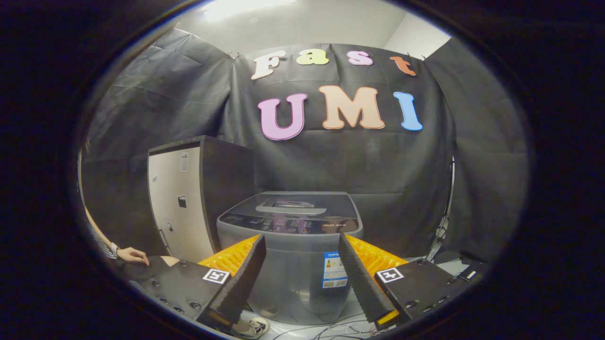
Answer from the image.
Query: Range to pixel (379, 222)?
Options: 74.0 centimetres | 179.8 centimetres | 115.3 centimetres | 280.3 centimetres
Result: 74.0 centimetres
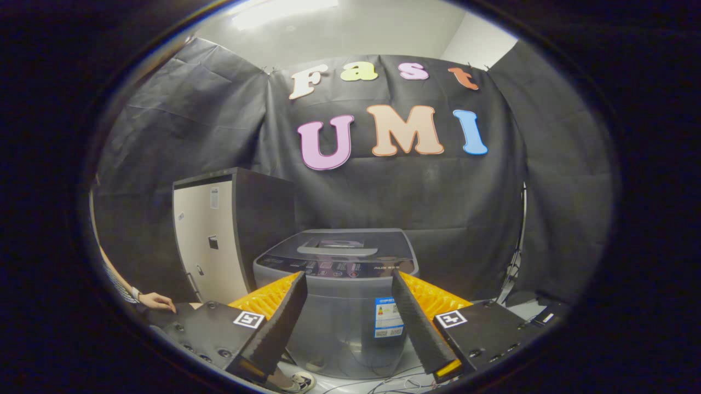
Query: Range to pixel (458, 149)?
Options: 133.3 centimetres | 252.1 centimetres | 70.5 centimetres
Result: 70.5 centimetres
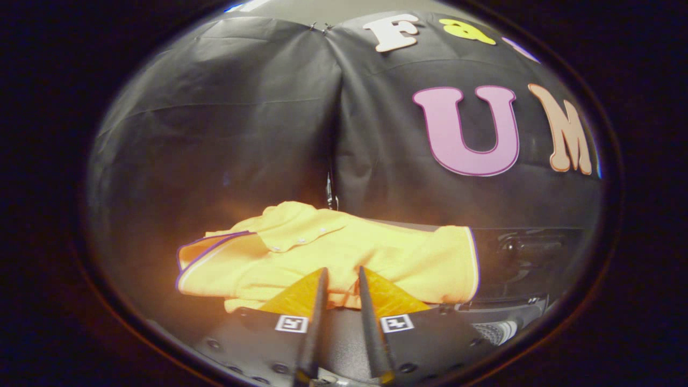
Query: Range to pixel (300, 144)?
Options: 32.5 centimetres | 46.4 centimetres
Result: 46.4 centimetres
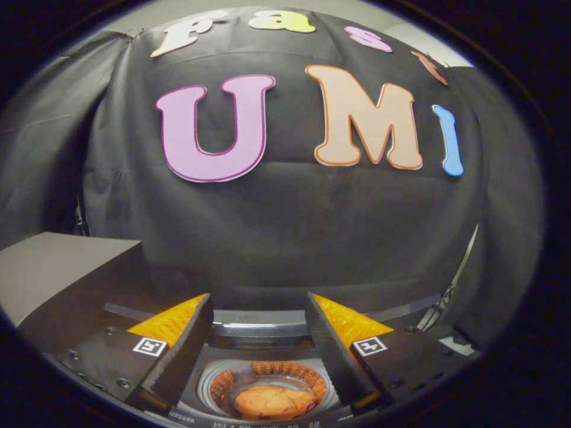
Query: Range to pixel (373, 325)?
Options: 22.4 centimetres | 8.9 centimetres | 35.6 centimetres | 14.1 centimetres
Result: 8.9 centimetres
